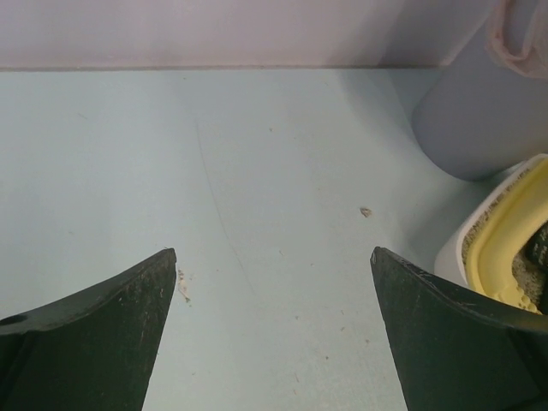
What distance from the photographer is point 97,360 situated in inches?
3.30

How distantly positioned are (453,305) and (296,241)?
14.69 inches

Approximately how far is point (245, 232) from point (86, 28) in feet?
1.097

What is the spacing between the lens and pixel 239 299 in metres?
0.401

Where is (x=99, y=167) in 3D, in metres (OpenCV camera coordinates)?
(-0.223, -0.051, 0.419)

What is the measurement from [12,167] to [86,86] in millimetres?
144

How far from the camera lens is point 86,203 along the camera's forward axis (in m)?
0.397

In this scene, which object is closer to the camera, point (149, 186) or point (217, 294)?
point (217, 294)

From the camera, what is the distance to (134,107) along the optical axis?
466mm

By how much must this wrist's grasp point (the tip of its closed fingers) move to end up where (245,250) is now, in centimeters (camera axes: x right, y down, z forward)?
(-3.9, 3.6, 27.8)

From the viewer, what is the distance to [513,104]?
44.1 cm

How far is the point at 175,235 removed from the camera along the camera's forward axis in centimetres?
41.1

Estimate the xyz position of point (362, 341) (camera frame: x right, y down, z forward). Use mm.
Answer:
(108, 168, 422)

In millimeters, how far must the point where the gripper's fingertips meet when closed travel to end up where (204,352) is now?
271

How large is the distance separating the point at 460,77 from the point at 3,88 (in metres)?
0.630

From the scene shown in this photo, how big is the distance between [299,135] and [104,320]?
470 millimetres

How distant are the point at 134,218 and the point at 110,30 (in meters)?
0.255

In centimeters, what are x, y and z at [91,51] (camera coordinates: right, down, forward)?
(-25.8, -21.7, 46.0)

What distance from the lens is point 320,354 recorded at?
0.401 metres

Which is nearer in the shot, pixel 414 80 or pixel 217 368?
pixel 217 368

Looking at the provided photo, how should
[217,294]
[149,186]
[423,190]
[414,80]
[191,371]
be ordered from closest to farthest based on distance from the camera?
[191,371] < [217,294] < [149,186] < [423,190] < [414,80]

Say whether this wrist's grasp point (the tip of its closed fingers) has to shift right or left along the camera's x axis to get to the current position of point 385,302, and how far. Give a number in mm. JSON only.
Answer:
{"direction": "right", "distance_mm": 44}

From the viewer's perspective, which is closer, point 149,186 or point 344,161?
point 149,186

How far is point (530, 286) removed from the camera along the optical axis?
504 mm

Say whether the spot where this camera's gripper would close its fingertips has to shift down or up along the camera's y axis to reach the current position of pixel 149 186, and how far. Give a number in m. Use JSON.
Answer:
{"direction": "up", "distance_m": 0.046}

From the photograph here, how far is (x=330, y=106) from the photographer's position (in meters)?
0.573

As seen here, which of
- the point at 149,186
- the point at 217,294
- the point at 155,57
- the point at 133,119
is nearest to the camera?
the point at 217,294
